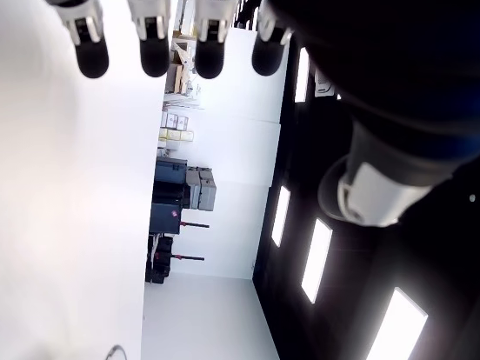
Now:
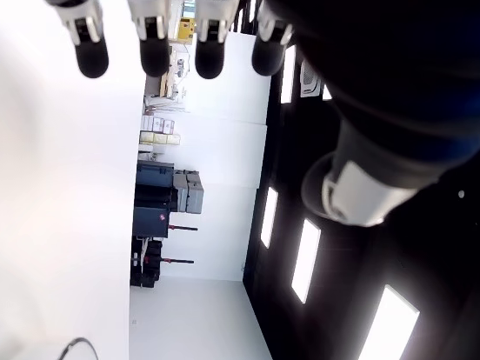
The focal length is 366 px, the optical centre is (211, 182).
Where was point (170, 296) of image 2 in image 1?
[180, 292]
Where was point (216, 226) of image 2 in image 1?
[228, 224]
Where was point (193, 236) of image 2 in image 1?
[204, 233]
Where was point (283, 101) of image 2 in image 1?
[297, 100]
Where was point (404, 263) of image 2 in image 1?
[414, 266]
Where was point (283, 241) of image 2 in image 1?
[295, 240]
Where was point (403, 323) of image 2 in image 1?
[411, 326]
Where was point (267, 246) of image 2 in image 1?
[278, 245]
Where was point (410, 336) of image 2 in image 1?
[417, 338]
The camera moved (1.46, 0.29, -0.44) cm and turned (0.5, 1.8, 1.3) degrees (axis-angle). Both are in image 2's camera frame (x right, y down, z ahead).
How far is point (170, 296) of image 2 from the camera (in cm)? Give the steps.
Same point in image 1: (180, 292)
Lens distortion: small
Corrected for the turn = (180, 292) rotated by (-0.5, -1.8, -1.3) degrees = (171, 297)
Parallax in x = 171 - 170 = 1 px, too small to triangulate
Estimated depth ≈ 387.1 cm
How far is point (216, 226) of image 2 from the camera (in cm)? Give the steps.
Same point in image 1: (228, 224)
Lens distortion: small
Corrected for the turn = (228, 224) rotated by (-0.5, -1.8, -1.3) degrees = (217, 227)
Parallax in x = 217 - 216 = 1 px, too small to triangulate
Estimated depth ≈ 426.1 cm
